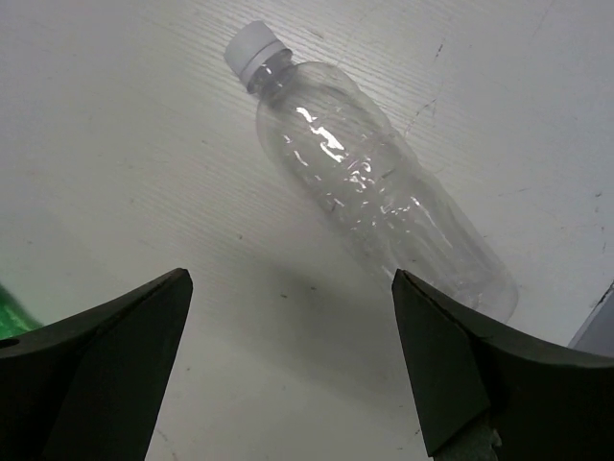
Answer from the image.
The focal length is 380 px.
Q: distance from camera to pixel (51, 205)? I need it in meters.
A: 0.275 m
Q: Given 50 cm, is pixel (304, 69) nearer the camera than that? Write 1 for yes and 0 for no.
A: 1
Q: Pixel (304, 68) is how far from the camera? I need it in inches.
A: 9.3 in
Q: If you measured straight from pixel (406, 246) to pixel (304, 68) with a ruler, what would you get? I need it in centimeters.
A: 13.3 cm
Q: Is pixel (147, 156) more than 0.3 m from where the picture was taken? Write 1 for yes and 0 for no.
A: 0
